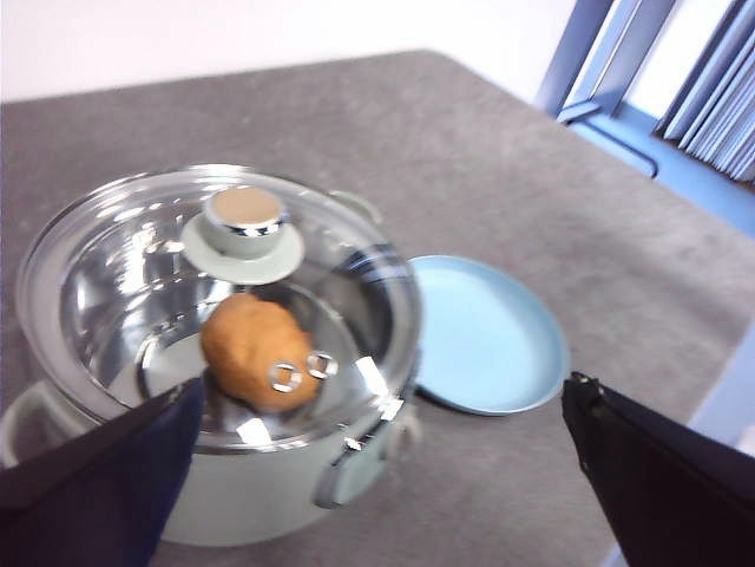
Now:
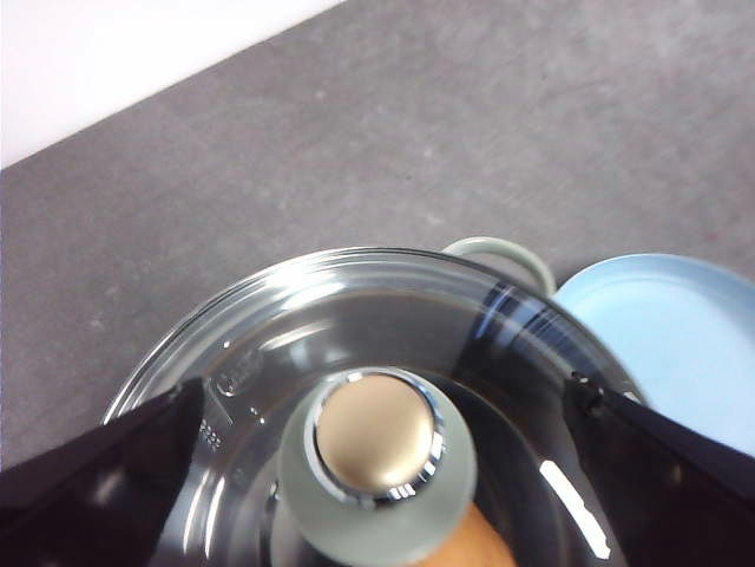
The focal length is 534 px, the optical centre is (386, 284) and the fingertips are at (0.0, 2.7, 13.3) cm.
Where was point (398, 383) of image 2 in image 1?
[264, 196]
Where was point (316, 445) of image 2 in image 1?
[211, 206]
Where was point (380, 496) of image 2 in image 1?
[239, 230]
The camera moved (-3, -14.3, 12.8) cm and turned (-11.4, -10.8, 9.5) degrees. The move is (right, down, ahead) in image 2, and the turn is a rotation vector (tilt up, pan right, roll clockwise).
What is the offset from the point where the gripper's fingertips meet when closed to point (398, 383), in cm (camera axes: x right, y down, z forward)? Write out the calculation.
Match in image 1: (264, 196)
Lens distortion: small
With the camera's turn undone = (264, 196) rotated by (11.4, 10.8, -9.5) degrees = (341, 100)
Parallax in y = 100 − 383 = -283 px
Pixels from centre = 100 − 284 = -184 px
Depth = (focal length × move down − pixels from centre × move ahead) / parallax = (534 × (-14.3) − (-184) × 12.8) / (-283) = (-7636.2 − (-2355.2)) / (-283) = -5281 / (-283) = 18.7 cm
Right of the camera = (x − centre x) × depth / focal length = (398 − 386) × 18.7 / 534 = 0.4 cm
Down from the camera = (y − centre y) × depth / focal length = (383 − 284) × 18.7 / 534 = 3.5 cm
Offset = (right, down, depth) − fingertips = (0.4, 3.5, 18.7) − (0.0, 2.7, 13.3) = (0.4, 0.8, 5.4) cm
Between the fingers? no
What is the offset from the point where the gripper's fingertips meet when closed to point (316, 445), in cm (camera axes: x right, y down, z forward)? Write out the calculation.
Match in image 1: (211, 206)
Lens distortion: small
With the camera's turn undone = (211, 206) rotated by (11.4, 10.8, -9.5) degrees = (293, 122)
Parallax in y = 122 − 445 = -323 px
Pixels from centre = 122 − 284 = -162 px
Depth = (focal length × move down − pixels from centre × move ahead) / parallax = (534 × (-14.3) − (-162) × 12.8) / (-323) = (-7636.2 − (-2073.6)) / (-323) = -5562.6 / (-323) = 17.2 cm
Right of the camera = (x − centre x) × depth / focal length = (316 − 386) × 17.2 / 534 = -2.3 cm
Down from the camera = (y − centre y) × depth / focal length = (445 − 284) × 17.2 / 534 = 5.2 cm
Offset = (right, down, depth) − fingertips = (-2.3, 5.2, 17.2) − (0.0, 2.7, 13.3) = (-2.3, 2.5, 3.9) cm
Between the fingers? no
